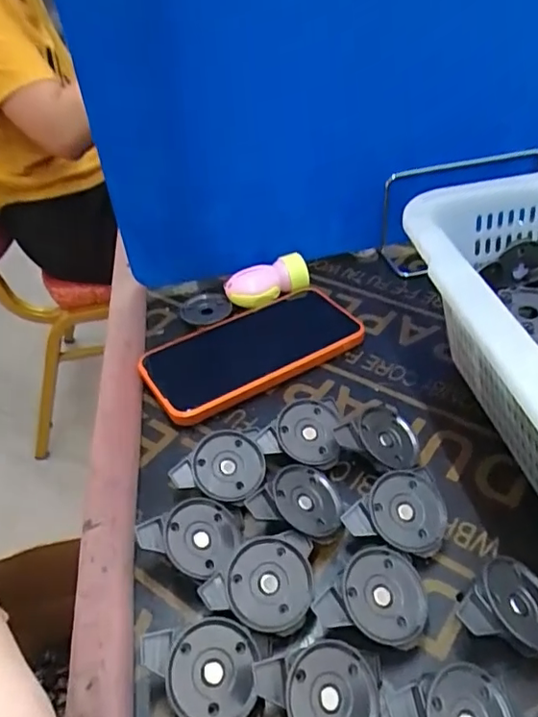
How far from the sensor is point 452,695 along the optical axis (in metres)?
0.23

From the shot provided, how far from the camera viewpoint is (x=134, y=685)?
26.2 centimetres

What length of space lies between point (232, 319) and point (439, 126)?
0.707 ft

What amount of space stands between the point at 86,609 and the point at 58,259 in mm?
1230

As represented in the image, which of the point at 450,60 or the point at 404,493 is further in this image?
the point at 450,60

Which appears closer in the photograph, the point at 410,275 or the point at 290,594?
the point at 290,594

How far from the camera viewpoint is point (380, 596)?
0.27 metres

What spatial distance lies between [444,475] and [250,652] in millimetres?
154

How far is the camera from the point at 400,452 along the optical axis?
0.33m

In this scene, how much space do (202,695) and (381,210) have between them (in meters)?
0.38

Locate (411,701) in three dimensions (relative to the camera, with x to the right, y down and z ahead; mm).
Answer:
(57, 138, 225)

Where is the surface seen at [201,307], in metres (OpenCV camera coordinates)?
(-0.059, -0.045, 0.485)

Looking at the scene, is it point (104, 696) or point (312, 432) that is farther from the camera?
point (312, 432)

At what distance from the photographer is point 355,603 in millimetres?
261

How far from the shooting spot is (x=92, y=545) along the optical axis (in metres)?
0.31

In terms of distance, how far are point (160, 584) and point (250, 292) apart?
24.8 centimetres

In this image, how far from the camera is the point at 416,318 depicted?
1.481ft

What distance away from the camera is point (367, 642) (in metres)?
0.26

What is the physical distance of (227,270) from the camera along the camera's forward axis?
525 millimetres

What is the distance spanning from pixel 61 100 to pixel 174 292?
50.8 centimetres

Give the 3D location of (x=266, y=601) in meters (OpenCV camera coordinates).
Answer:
(-0.001, 0.118, 0.270)

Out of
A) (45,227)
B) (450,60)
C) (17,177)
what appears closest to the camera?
(450,60)

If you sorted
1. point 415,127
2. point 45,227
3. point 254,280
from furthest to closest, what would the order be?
point 45,227
point 254,280
point 415,127
